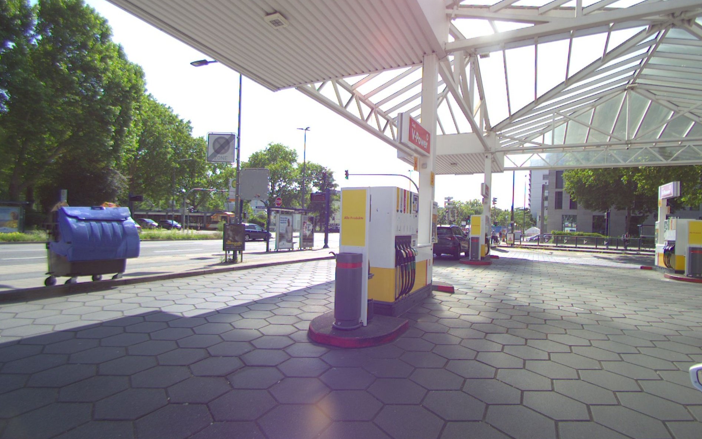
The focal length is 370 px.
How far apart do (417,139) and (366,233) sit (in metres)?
2.54

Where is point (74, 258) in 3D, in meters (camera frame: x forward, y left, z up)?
(6.71, 5.05, -0.69)

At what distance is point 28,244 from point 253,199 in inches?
558

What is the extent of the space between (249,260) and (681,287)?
1289 centimetres

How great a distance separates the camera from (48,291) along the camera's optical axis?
20.8 ft

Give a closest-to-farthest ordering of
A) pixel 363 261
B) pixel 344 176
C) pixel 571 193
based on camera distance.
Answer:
pixel 363 261 → pixel 344 176 → pixel 571 193

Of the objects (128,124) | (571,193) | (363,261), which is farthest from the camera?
(571,193)

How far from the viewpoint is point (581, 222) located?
6955 centimetres

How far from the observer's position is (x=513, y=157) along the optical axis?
875 inches

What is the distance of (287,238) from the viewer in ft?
67.7

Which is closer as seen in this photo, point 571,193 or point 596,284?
point 596,284

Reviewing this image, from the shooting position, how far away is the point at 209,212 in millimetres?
67079

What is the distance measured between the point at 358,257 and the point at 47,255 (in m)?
6.46

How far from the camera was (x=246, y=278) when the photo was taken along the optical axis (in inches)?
352

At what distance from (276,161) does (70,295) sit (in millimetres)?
71614

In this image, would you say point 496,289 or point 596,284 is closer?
point 496,289

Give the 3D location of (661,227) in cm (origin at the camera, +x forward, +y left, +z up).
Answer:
(1461, -1247, -31)

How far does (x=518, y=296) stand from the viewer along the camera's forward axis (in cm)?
773

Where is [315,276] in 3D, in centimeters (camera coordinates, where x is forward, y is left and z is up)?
(953, 93, -144)

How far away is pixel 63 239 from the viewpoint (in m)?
6.71

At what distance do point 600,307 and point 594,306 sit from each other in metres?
0.10

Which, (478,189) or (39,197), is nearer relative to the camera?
(478,189)

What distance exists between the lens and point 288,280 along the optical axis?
8.81m
